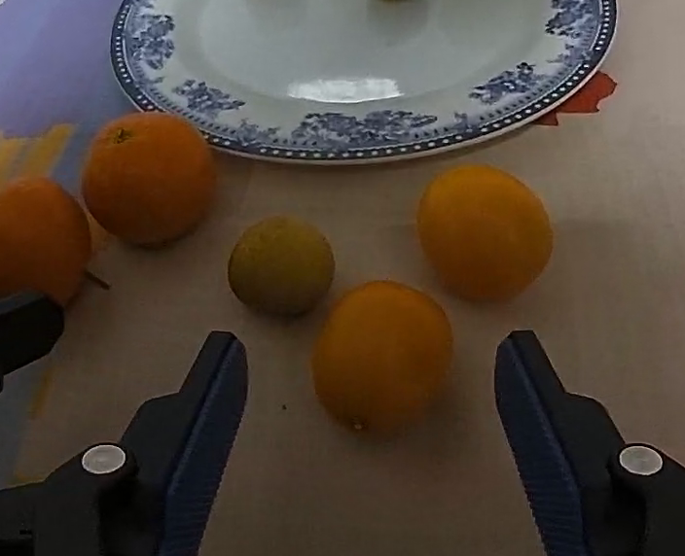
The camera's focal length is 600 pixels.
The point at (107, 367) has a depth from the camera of 16.0 centimetres.
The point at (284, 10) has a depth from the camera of 24.3 centimetres.
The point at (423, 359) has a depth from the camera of 12.9 centimetres.
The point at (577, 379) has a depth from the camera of 14.4 centimetres.
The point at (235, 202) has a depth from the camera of 18.7 centimetres.
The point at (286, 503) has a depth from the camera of 13.6 centimetres.
